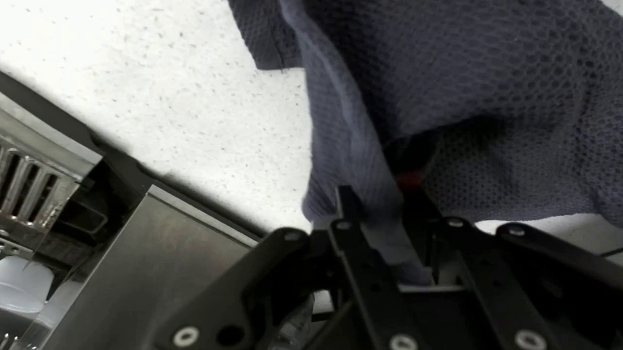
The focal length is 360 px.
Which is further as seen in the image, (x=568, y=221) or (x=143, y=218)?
(x=568, y=221)

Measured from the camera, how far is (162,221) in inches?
10.01

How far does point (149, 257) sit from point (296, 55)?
0.16 m

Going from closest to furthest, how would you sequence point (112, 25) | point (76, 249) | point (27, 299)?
point (112, 25)
point (76, 249)
point (27, 299)

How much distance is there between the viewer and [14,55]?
0.22 m

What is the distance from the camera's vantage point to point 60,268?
368 millimetres

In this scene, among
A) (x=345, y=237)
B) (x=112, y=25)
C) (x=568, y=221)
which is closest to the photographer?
(x=345, y=237)

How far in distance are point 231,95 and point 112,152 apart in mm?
111

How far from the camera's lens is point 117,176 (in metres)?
0.26

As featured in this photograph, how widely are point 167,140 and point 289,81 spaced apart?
10.7cm

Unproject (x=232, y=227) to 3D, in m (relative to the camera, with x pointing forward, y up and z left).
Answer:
(0.294, -0.047, 0.068)

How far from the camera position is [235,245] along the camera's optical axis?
0.29 metres

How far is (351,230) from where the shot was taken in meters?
0.12

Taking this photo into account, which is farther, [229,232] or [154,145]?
[229,232]

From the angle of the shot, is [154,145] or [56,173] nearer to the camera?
[56,173]

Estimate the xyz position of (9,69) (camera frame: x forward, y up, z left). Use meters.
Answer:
(0.225, 0.065, 0.193)

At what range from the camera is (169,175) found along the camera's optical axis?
0.29m

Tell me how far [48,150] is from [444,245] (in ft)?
0.78

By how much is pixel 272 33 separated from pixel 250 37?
0.01 metres

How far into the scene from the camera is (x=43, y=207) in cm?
25.5

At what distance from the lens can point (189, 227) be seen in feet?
0.88

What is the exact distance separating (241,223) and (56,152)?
0.493ft

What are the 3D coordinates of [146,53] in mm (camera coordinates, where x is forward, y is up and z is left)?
(207, 68, 98)
